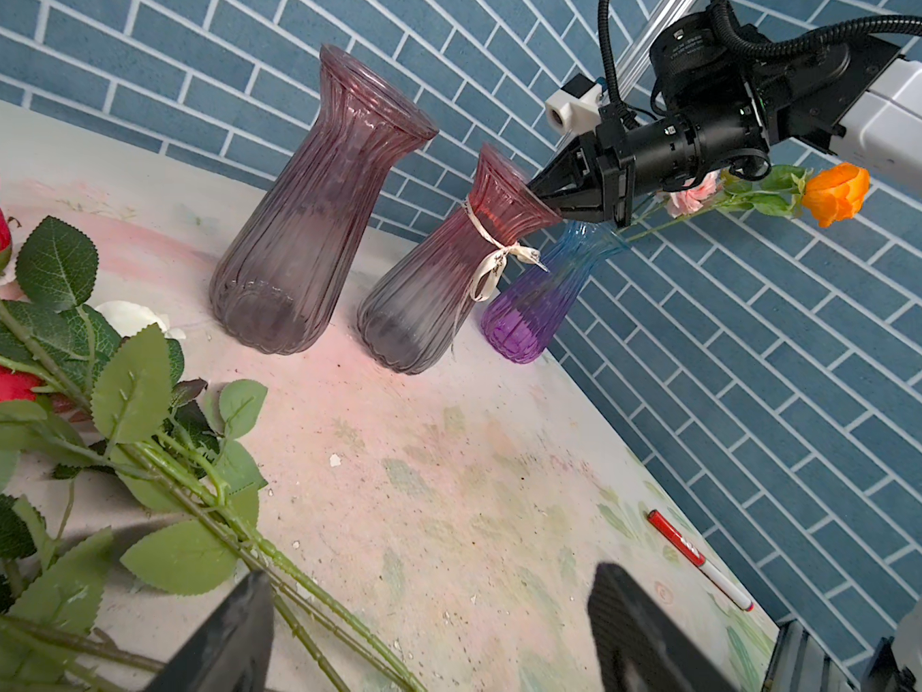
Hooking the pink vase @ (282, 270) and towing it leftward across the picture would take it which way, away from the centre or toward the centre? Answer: away from the centre
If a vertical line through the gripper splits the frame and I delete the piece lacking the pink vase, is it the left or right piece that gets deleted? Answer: right
